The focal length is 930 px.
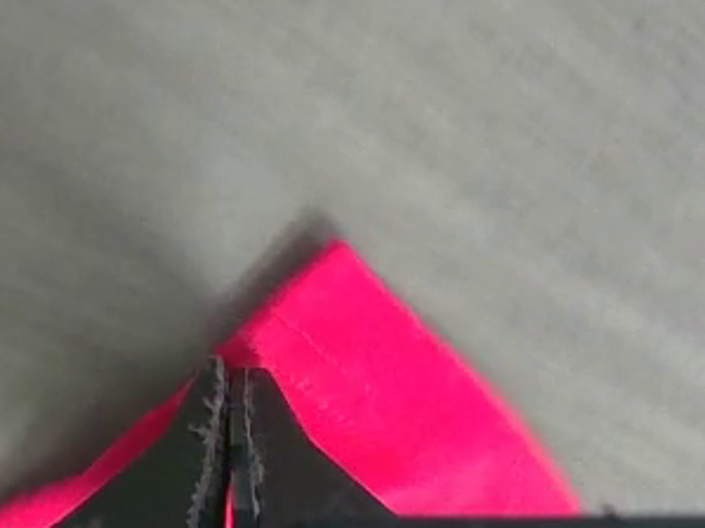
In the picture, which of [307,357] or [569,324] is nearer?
[307,357]

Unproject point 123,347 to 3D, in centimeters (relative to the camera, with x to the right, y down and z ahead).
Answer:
(-3.7, 1.3, 14.5)

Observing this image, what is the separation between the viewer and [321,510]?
0.281ft

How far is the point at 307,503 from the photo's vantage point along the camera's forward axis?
8.7cm

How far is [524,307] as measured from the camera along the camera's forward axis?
0.182 m

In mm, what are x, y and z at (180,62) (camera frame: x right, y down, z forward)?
(-25, -30, 134)

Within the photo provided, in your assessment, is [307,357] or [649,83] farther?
[649,83]

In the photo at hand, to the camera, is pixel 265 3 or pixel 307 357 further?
pixel 307 357

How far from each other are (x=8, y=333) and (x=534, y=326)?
0.329ft

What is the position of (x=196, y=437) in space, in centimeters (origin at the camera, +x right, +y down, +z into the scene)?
(-1.8, 2.0, 10.5)

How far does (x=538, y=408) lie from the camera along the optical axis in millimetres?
194

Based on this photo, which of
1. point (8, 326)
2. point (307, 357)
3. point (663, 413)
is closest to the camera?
point (8, 326)

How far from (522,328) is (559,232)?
0.020m

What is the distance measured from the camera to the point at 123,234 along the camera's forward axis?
139 millimetres

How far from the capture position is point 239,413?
117 millimetres

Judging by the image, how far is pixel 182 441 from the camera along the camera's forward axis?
0.105m

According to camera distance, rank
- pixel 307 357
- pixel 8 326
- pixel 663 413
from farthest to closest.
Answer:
pixel 663 413 → pixel 307 357 → pixel 8 326

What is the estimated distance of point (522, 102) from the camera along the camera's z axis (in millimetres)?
166

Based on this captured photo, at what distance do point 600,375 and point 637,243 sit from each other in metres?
0.029

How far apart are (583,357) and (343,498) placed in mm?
115

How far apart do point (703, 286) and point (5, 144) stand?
0.484ft

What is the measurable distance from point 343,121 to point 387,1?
0.020 meters

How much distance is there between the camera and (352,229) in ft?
0.519
